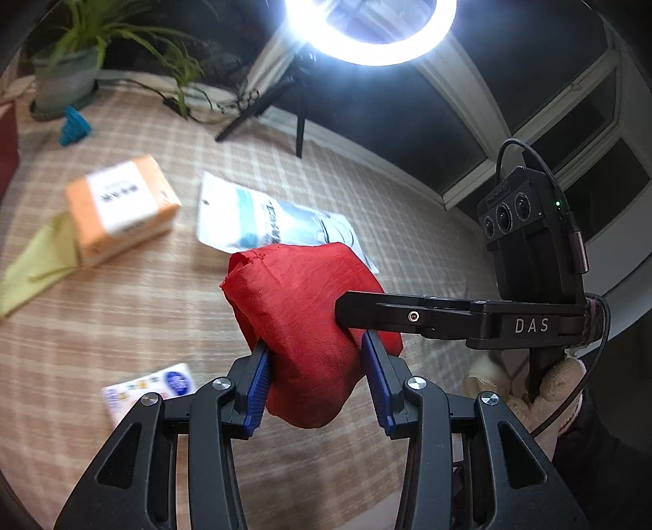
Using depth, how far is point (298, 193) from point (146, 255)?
10.1in
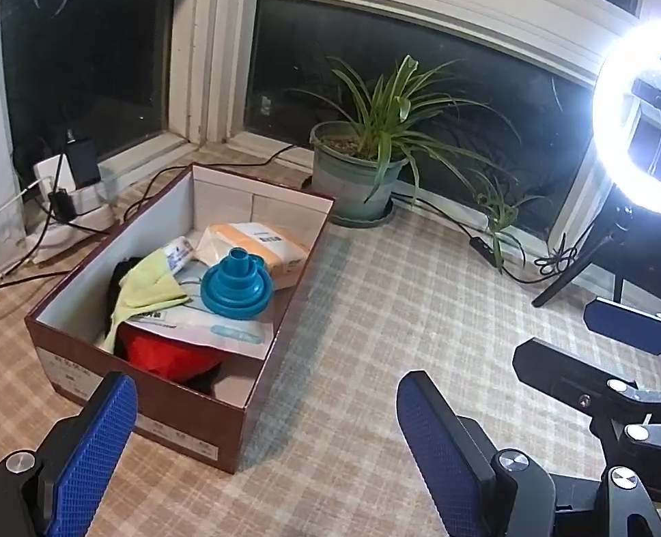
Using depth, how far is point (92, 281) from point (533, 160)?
26.3in
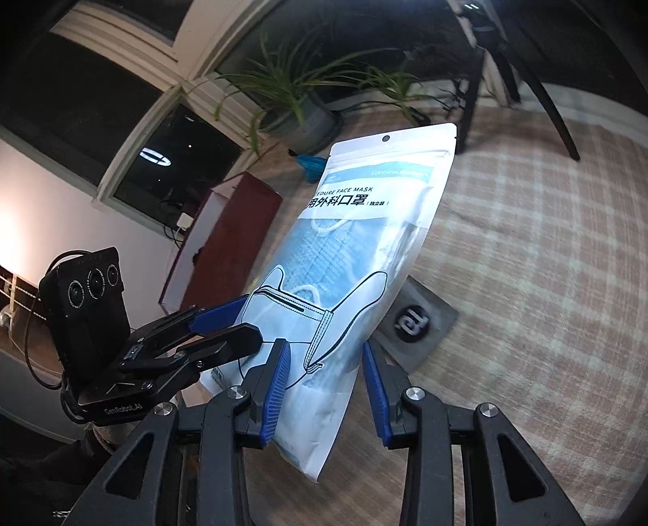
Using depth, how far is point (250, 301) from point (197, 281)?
10.5in
